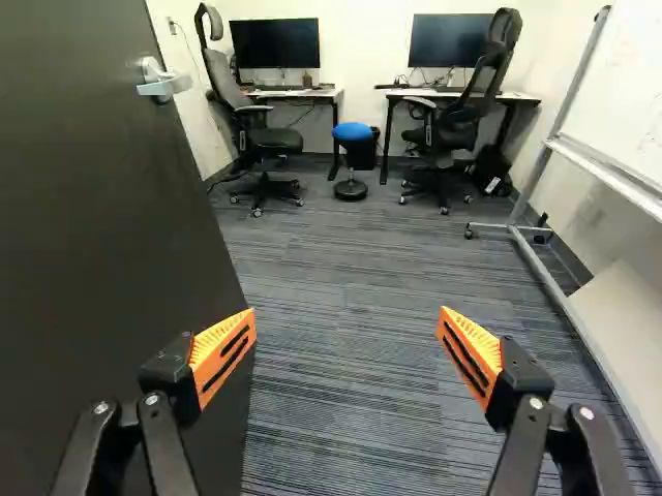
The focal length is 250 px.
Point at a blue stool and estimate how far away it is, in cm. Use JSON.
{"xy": [352, 131], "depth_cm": 181.6}
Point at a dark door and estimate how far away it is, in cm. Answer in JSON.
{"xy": [92, 248], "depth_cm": 35.1}
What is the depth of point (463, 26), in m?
1.86
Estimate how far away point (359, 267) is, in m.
1.52
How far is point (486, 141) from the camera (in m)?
2.54
